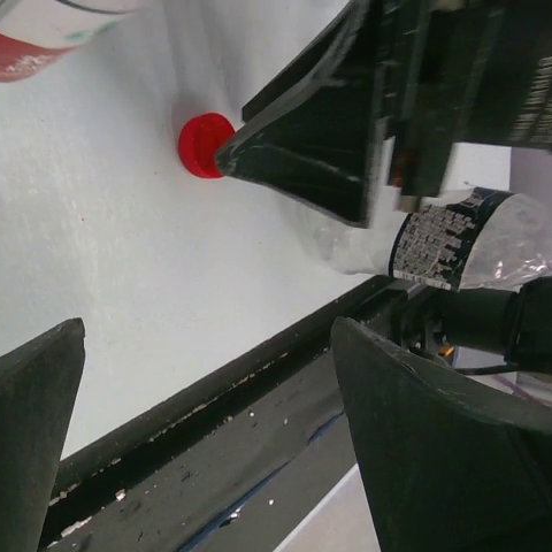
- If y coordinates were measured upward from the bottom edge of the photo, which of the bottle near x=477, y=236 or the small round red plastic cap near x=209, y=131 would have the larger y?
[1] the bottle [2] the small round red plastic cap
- [2]
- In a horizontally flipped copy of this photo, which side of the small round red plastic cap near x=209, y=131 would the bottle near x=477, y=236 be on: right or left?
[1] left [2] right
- [1]
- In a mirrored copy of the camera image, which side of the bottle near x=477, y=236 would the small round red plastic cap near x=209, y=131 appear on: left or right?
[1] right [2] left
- [1]
